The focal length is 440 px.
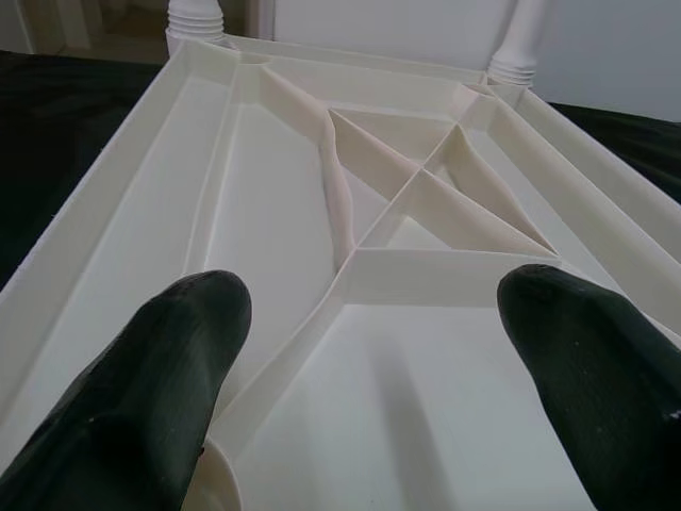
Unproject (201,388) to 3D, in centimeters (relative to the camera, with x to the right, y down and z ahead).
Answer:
(-2.5, 2.3, 7.5)

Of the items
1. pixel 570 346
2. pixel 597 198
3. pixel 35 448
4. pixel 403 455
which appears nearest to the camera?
pixel 35 448

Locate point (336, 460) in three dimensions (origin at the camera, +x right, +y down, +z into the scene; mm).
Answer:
(-2, 61, 129)

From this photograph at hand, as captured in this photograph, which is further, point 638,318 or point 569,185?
point 569,185

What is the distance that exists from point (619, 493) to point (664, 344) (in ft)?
0.079

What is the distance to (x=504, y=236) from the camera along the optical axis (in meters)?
0.188

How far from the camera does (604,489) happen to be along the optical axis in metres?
0.069

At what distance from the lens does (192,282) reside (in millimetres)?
84

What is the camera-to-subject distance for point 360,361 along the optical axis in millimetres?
158

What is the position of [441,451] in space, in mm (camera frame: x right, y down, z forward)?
(31, 63, 138)

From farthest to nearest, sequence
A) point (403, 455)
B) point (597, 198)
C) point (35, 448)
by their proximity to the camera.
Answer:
point (597, 198) > point (403, 455) > point (35, 448)

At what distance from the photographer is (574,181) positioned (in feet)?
0.860

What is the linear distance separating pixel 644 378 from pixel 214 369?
0.231ft

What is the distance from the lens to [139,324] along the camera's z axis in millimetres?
69

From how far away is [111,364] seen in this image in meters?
0.061

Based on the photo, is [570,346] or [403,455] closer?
[570,346]

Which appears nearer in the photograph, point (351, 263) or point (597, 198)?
point (351, 263)

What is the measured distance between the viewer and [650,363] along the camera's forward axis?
6.1 cm

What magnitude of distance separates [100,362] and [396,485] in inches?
3.97

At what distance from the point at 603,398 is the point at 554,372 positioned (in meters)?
0.014

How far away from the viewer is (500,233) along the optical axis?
0.190 metres
